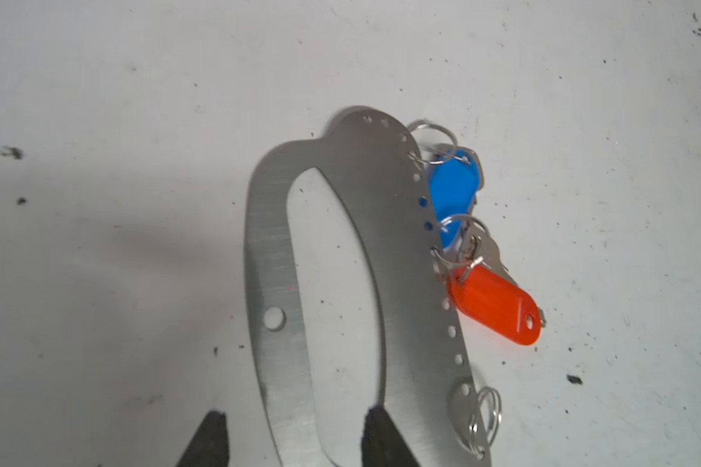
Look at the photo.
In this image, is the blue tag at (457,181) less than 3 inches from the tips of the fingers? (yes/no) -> no
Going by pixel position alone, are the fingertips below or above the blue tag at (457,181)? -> below
